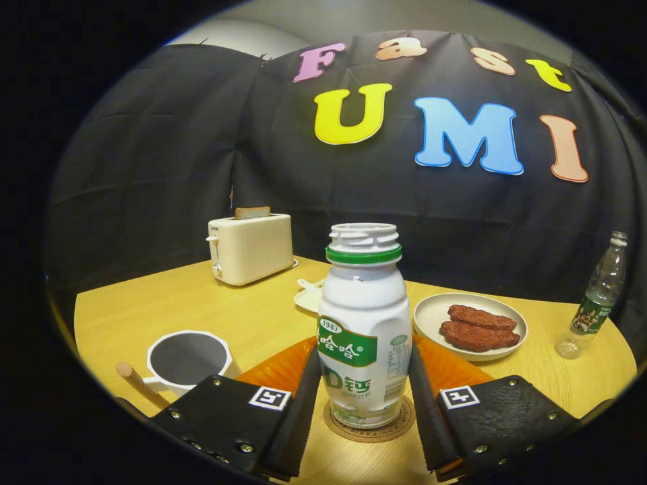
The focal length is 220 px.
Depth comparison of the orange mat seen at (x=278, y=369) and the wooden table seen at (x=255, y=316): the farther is the wooden table.
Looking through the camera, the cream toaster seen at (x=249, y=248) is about 538 mm away.
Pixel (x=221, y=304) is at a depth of 407 mm.
